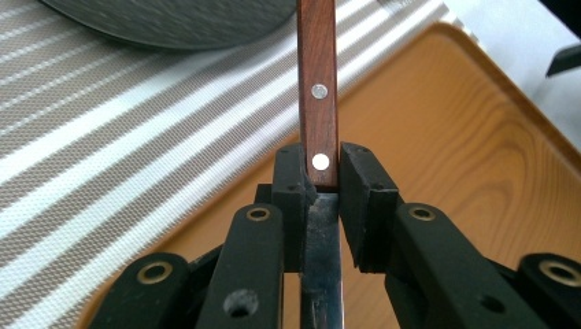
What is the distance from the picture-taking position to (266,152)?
0.193 m

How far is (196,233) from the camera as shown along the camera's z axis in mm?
159

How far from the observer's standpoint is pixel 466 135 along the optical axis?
0.832 feet

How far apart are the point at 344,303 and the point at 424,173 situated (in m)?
0.114

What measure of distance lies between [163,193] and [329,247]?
0.110 meters

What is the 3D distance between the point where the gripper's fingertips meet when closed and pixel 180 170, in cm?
9.5

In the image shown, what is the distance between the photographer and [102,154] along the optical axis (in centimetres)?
16.3

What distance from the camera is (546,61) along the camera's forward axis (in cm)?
34.0

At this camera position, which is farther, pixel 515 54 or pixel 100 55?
pixel 515 54

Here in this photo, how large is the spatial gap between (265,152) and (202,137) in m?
0.040

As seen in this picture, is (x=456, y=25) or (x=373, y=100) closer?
(x=373, y=100)

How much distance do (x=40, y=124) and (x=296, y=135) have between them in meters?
0.146

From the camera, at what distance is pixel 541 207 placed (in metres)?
0.253

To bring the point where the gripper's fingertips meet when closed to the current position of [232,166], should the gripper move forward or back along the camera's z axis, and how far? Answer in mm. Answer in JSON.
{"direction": "forward", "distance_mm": 70}

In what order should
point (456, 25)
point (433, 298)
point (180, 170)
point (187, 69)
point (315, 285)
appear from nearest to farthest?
point (433, 298) → point (315, 285) → point (180, 170) → point (187, 69) → point (456, 25)

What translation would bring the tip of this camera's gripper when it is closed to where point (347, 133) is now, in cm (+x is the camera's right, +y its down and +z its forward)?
(3.1, -3.0, 10.0)

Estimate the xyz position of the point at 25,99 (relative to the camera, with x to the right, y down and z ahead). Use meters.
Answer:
(-0.143, -0.035, 0.160)

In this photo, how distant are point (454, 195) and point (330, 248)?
0.173m

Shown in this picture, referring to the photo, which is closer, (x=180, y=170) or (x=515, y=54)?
(x=180, y=170)

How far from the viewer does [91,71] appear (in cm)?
17.6

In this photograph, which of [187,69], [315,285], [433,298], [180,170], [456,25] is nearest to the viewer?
[433,298]

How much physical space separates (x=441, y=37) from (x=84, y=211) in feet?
1.062

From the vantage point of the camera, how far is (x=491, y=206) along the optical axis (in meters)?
0.235

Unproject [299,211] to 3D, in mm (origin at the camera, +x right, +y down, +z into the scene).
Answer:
(2, 12, 77)

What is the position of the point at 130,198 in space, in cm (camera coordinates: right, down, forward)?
(-8.6, 1.8, 15.9)

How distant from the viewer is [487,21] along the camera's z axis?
1.090 feet

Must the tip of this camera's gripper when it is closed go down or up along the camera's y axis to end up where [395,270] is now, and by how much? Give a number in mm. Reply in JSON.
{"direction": "down", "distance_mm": 19}
